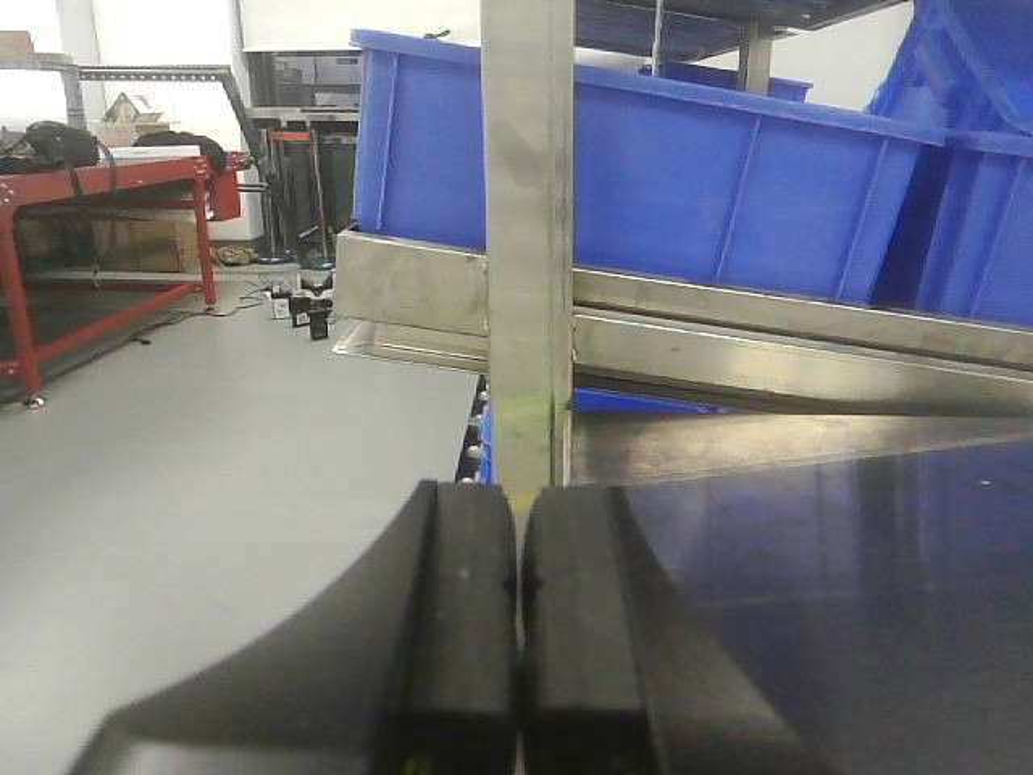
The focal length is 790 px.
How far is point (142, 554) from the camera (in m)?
1.76
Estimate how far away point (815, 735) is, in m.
0.31
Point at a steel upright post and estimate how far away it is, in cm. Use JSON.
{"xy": [528, 242], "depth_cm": 58.4}
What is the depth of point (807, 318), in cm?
64.5
